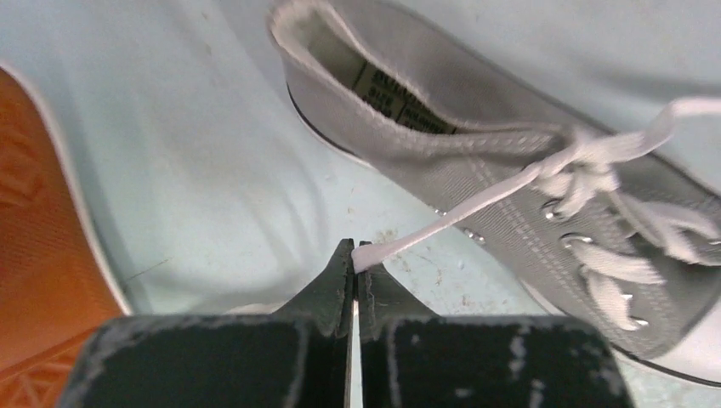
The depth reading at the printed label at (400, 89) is 139 mm.
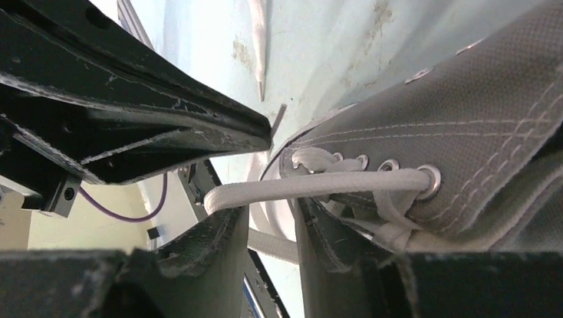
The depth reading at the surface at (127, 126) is 135 mm.
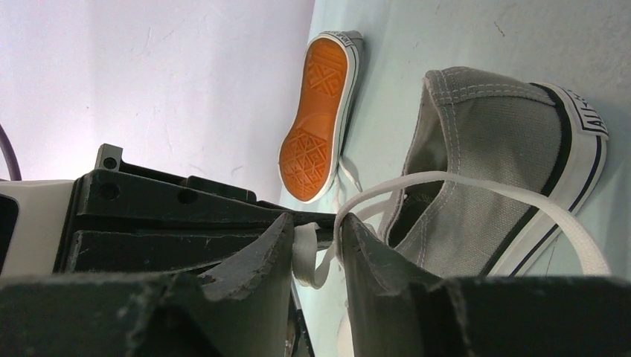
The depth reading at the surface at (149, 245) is 142 mm.
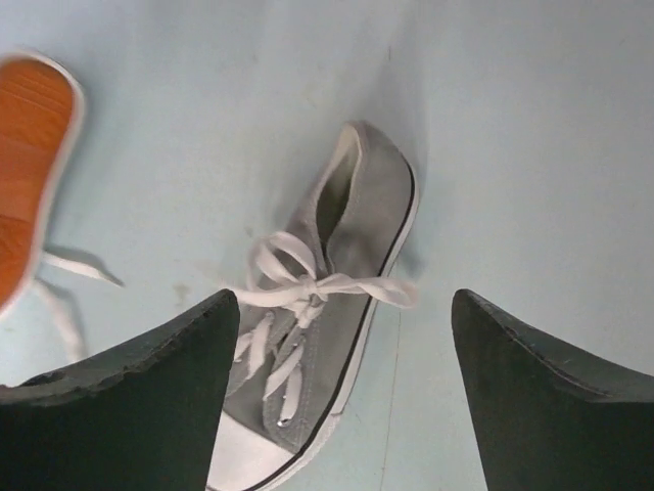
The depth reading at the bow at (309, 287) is 255 mm.
